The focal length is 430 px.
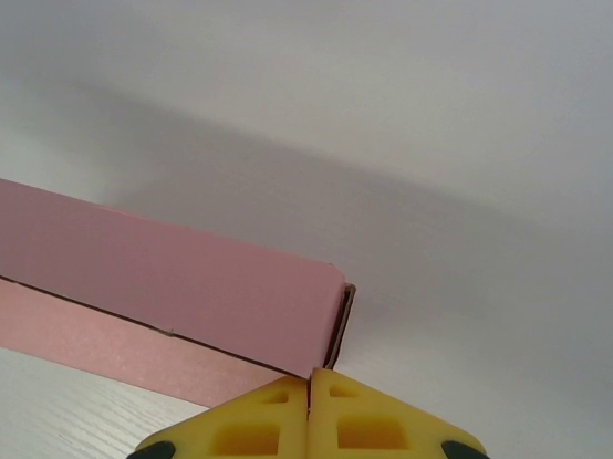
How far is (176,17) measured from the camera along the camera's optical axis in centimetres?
26.7

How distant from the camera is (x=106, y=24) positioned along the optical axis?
0.895 ft

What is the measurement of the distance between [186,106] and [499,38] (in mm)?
179

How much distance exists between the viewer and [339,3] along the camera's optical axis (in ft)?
0.83

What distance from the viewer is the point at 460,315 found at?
8.07 inches

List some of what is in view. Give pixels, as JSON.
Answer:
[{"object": "paper box", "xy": [147, 265]}]

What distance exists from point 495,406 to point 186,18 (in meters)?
0.27

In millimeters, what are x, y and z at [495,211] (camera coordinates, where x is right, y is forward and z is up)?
(93, 214, 9)

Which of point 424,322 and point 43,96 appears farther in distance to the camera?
point 43,96

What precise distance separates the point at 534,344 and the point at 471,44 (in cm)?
15.9

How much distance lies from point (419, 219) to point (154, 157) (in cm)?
15.1

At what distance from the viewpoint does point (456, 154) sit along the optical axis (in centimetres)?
22.3

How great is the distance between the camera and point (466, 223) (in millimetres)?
214

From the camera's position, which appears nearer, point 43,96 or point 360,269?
point 360,269

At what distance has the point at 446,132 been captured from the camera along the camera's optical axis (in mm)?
226

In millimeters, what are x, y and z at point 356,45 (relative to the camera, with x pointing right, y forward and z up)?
(29, 245, 104)

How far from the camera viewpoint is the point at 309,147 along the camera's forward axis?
0.23m
